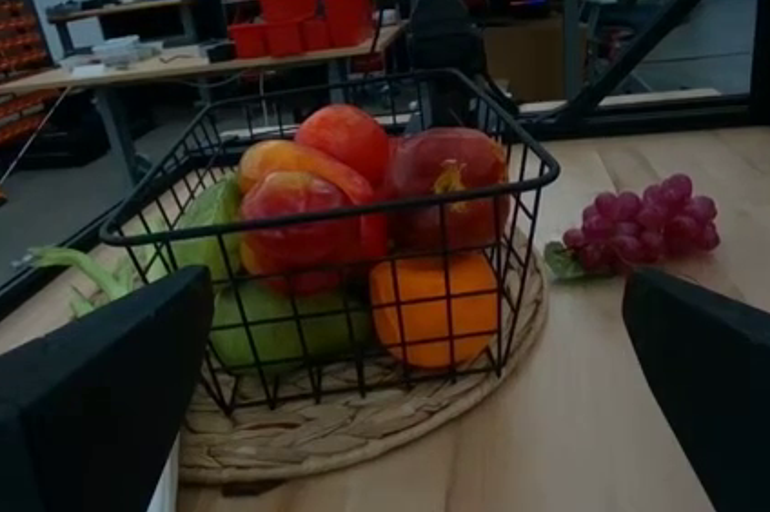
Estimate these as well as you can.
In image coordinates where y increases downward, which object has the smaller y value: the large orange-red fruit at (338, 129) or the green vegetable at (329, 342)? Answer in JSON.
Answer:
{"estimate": "the large orange-red fruit"}
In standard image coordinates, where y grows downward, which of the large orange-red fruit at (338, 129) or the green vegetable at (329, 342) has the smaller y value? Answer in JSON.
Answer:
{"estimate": "the large orange-red fruit"}
